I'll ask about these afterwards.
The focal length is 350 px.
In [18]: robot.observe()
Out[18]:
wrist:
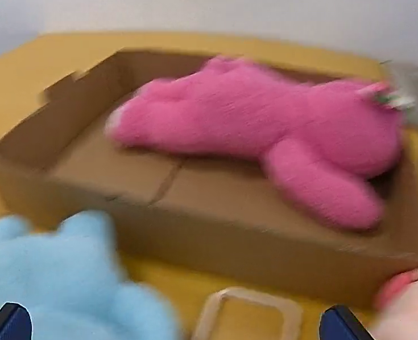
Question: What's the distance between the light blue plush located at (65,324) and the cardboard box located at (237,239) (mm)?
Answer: 143

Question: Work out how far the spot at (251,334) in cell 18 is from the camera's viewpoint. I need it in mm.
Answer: 265

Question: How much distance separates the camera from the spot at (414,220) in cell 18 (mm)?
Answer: 291

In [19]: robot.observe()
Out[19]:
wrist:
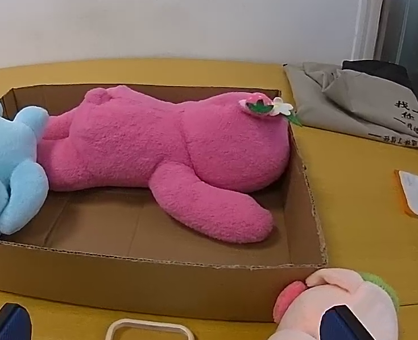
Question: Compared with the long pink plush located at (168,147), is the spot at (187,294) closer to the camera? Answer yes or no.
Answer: Yes

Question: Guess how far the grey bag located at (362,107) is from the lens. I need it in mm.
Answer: 641

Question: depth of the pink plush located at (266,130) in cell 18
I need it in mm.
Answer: 384

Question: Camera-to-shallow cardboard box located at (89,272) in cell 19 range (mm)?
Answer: 258

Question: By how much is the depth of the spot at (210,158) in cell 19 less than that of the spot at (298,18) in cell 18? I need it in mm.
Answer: 507

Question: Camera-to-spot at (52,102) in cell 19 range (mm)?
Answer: 534

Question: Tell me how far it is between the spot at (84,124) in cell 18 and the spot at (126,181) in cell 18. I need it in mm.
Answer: 154

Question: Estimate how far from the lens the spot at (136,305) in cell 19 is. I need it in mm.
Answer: 284

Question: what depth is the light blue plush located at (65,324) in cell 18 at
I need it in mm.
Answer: 179

